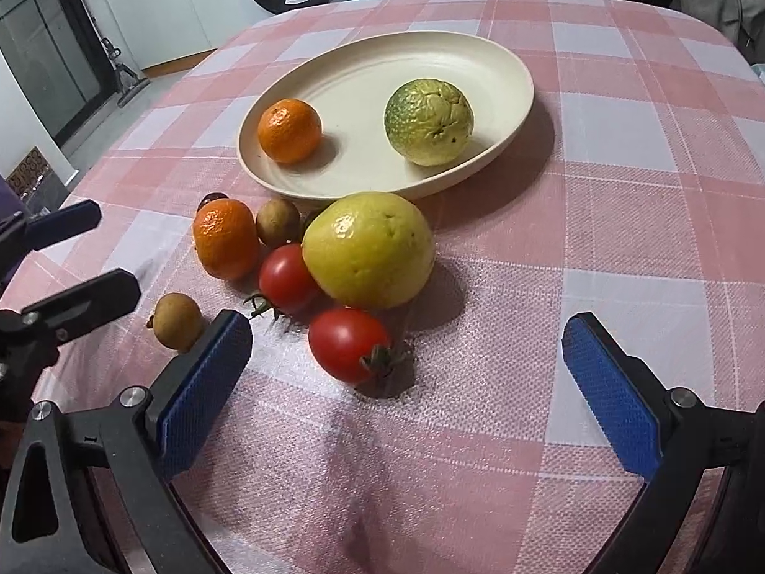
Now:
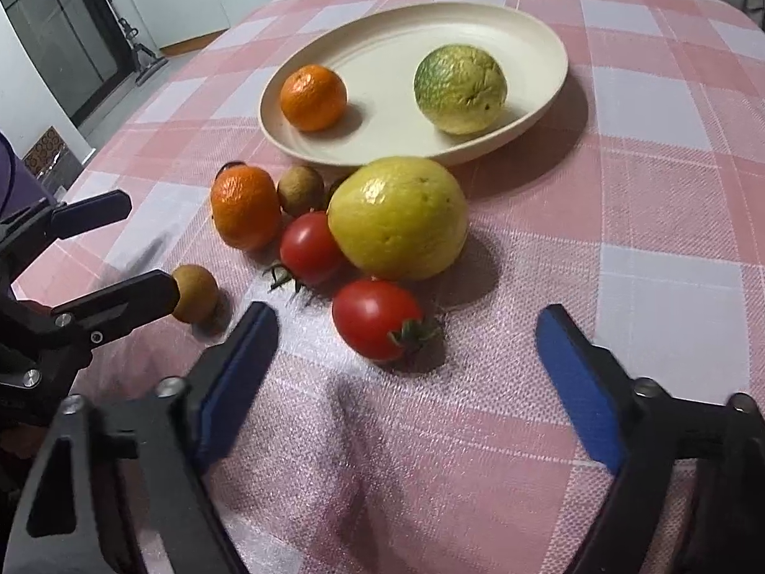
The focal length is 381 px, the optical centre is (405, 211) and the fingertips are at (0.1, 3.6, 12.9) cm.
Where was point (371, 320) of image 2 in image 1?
[344, 346]
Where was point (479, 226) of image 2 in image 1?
[446, 255]
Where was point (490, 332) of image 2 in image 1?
[457, 355]
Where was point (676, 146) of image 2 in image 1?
[641, 169]
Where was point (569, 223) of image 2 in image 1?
[533, 249]
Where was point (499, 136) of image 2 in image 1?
[465, 168]
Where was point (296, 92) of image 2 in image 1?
[273, 126]
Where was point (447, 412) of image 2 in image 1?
[418, 430]
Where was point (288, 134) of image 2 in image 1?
[266, 166]
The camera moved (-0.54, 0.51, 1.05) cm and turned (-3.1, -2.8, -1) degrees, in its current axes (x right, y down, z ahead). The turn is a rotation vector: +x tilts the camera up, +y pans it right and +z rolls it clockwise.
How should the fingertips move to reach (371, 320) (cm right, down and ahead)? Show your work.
Same point in image 1: (344, 346)
Lens distortion: small
With the camera's turn undone = (344, 346) rotated by (3.1, 2.8, 1) degrees = (362, 322)
Disparity in x = 362 − 371 = -9 px, too small to triangulate
Estimated depth ≈ 13.0 cm
Right of the camera = (x − centre x) × depth / focal length = (371 − 405) × 13.0 / 381 = -1.2 cm
Down from the camera = (y − centre y) × depth / focal length = (320 − 211) × 13.0 / 381 = 3.7 cm
From the fingertips = (right, down, depth) − fingertips = (-1.2, 3.7, 13.0) − (0.1, 3.6, 12.9) = (-1.3, 0.1, 0.1) cm
Would closing now pinch that exact spot? yes
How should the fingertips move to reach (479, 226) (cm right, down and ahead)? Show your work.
Same point in image 1: (446, 255)
Lens distortion: small
With the camera's turn undone = (446, 255) rotated by (3.1, 2.8, 1) degrees = (464, 235)
Disparity in x = 464 − 479 = -15 px
Pixels from centre = 464 − 405 = 59 px
Depth = (focal length × move right − pixels from centre × move ahead) / disparity = (381 × (-0.54) − 59 × 1.05) / (-15) = (-205.74 − 61.95) / (-15) = -267.69 / (-15) = 17.8 cm
Right of the camera = (x − centre x) × depth / focal length = (479 − 405) × 17.8 / 381 = 3.5 cm
Down from the camera = (y − centre y) × depth / focal length = (226 − 211) × 17.8 / 381 = 0.7 cm
From the fingertips = (right, down, depth) − fingertips = (3.5, 0.7, 17.8) − (0.1, 3.6, 12.9) = (3.4, -2.9, 4.9) cm
Would closing now pinch that exact spot? no
